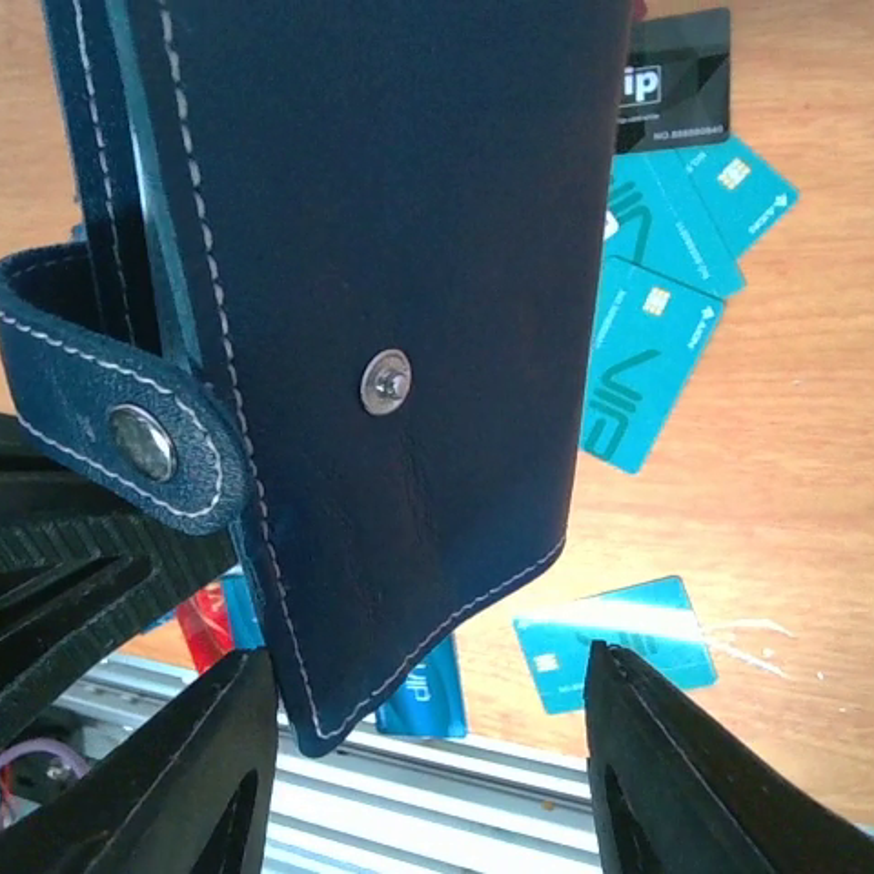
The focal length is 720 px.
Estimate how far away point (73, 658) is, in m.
0.113
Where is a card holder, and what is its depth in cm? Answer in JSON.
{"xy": [368, 182], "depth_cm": 7.7}
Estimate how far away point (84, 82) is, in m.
0.084
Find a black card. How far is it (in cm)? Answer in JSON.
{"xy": [676, 82], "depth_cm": 29.8}
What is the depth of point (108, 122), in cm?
8.6
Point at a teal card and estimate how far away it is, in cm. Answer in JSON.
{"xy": [656, 323], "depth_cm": 31.4}
